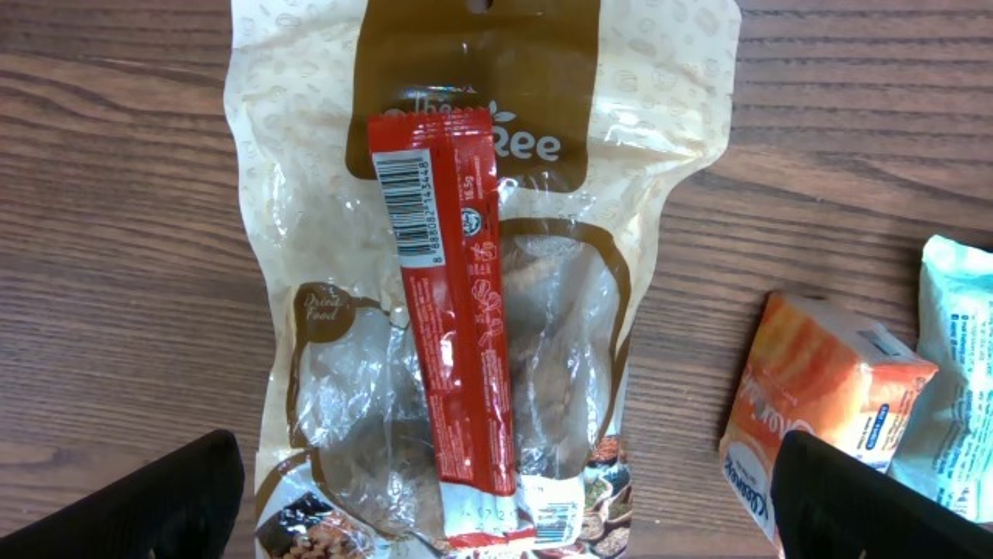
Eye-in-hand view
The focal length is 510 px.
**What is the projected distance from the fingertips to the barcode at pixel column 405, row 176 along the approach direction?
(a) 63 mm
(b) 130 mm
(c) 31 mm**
a

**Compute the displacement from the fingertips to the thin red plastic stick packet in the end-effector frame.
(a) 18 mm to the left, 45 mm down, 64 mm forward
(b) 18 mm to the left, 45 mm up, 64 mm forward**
b

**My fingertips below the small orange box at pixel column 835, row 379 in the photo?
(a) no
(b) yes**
b

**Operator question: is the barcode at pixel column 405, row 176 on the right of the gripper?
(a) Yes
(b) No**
b

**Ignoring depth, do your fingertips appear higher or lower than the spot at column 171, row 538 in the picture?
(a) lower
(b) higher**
b

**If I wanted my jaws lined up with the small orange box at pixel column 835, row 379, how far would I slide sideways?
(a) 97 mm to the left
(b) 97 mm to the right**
b

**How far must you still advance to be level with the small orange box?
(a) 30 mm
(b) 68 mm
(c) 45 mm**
c

